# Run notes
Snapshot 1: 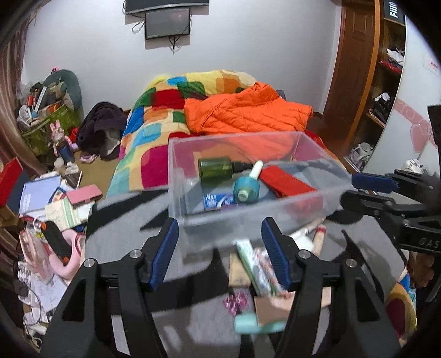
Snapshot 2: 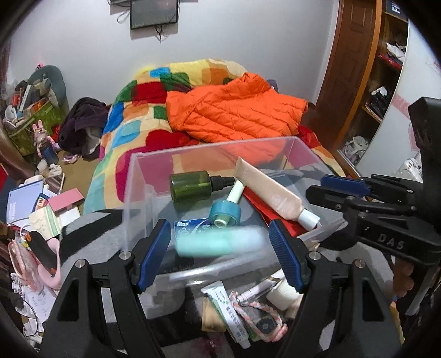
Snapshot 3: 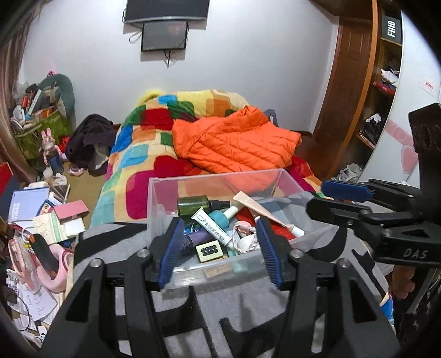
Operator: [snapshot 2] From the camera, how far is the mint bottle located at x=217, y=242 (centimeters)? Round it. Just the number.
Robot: 18
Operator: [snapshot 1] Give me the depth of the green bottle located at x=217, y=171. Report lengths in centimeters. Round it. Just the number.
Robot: 27
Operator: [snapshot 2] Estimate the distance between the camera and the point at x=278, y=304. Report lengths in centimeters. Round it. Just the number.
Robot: 12
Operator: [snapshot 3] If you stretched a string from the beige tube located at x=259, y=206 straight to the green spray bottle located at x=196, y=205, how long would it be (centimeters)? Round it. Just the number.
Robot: 11
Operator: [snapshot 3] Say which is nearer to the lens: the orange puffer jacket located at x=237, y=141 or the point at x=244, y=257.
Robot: point at x=244, y=257
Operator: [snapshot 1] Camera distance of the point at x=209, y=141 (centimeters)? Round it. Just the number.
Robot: 27
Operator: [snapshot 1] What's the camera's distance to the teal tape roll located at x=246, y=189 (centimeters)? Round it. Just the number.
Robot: 24
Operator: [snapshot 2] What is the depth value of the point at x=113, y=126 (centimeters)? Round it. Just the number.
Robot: 56
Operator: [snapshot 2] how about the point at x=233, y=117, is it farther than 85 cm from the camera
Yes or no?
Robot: no
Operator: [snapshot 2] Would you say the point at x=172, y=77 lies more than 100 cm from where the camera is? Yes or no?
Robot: no
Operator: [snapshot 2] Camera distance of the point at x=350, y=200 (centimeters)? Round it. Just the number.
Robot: 10
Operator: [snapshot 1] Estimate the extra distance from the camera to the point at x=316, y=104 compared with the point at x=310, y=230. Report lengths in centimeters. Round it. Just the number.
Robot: 183
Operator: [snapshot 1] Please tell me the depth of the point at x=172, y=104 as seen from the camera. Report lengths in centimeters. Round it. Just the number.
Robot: 69
